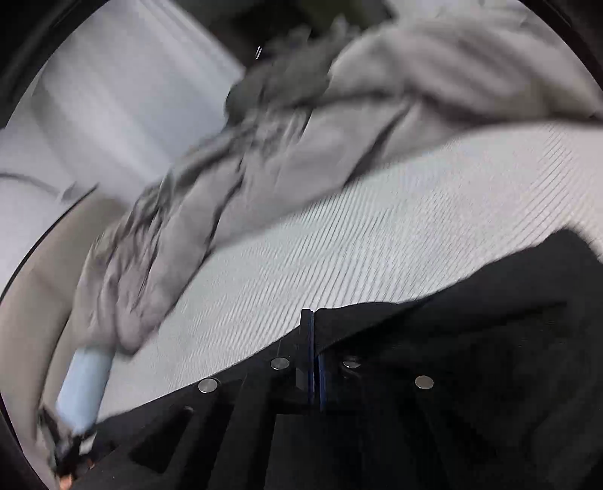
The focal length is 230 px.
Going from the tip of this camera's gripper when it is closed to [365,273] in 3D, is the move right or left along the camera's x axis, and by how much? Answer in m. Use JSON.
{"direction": "right", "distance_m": 0.052}

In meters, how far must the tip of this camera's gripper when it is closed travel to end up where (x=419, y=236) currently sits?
0.15

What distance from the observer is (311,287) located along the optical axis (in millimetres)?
259

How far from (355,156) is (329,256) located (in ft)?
0.54

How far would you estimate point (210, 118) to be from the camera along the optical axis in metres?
1.16

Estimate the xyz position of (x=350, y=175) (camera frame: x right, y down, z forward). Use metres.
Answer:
(0.059, -0.126, 0.341)

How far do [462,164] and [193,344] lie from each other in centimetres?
48.6

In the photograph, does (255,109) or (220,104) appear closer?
(255,109)

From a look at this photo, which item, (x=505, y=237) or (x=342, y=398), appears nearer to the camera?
(x=342, y=398)

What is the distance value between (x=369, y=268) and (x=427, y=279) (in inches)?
2.49

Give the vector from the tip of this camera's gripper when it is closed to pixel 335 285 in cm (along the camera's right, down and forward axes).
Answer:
(2.4, -0.7, 11.0)

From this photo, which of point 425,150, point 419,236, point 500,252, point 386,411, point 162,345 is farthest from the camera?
point 162,345

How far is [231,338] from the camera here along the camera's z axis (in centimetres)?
28.5

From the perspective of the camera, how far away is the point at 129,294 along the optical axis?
510 mm

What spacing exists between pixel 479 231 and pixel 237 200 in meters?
0.41

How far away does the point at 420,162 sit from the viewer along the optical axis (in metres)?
0.29

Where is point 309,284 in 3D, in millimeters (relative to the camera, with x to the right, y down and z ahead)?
(-3, 31, 264)

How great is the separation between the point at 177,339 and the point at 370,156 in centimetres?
47.6

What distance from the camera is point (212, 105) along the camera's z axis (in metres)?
1.10

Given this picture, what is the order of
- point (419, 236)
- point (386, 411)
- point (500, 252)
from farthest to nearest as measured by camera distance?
point (419, 236)
point (500, 252)
point (386, 411)

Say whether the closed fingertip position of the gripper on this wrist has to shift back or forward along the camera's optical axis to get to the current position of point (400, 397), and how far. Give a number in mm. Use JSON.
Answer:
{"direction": "back", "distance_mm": 72}

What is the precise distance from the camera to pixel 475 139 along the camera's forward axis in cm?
24.5

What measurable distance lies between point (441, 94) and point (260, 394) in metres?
0.38

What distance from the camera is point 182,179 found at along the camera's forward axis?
1.606 feet

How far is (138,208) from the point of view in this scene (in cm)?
63.0

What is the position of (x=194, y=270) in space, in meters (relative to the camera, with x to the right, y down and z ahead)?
(-0.275, 0.031, 0.496)

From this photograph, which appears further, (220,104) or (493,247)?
(220,104)
